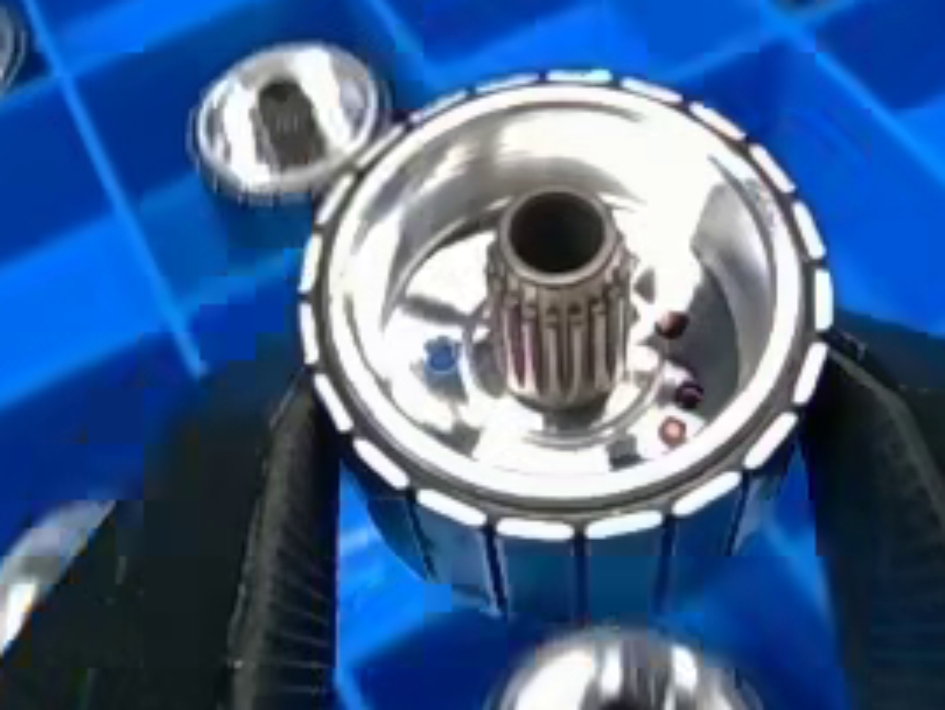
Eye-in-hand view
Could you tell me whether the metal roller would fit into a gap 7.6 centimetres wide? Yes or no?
Yes.
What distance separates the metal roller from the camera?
9.5 centimetres.
